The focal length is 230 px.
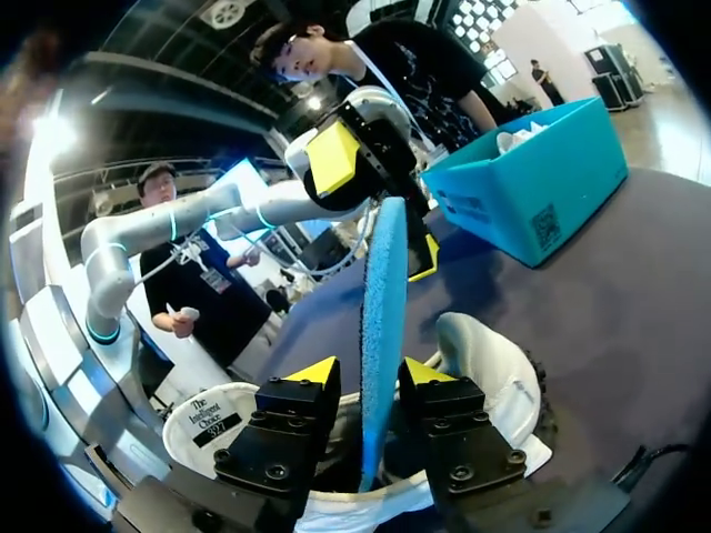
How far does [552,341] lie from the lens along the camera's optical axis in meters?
0.155

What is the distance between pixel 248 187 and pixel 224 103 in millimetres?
4574

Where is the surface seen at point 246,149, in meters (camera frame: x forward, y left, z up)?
(5.225, 3.515, 3.480)

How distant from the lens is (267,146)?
218.82 inches

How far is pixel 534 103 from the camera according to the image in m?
4.065

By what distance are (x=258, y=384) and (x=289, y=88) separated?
23.036 ft

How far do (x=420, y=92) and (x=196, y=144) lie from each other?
6098 mm

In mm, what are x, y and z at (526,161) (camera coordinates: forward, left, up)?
(190, -166, 120)

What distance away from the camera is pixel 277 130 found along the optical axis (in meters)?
5.490

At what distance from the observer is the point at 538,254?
230 millimetres

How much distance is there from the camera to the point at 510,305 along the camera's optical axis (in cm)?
22.7

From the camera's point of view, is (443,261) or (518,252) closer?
(518,252)

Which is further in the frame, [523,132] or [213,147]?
[213,147]

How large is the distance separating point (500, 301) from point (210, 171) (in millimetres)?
6966

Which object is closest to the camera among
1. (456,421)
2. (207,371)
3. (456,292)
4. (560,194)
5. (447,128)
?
(456,421)

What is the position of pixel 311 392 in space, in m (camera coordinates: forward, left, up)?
(0.079, 0.023, -0.046)

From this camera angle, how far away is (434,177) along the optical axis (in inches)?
16.45

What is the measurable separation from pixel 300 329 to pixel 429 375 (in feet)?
1.955

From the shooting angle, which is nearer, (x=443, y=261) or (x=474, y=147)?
(x=443, y=261)

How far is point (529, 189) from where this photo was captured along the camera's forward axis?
7.93 inches

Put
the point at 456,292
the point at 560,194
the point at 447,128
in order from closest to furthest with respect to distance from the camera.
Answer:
the point at 560,194 < the point at 456,292 < the point at 447,128

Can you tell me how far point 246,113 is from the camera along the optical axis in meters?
4.426

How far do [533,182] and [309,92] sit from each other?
736.4cm
